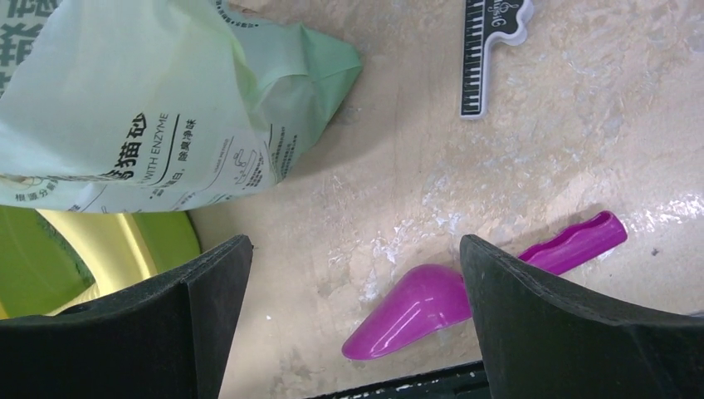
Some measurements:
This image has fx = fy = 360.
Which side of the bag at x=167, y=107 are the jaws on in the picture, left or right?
right
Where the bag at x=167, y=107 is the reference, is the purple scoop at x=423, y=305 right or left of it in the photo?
right
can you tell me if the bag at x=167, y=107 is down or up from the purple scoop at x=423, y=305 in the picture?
up
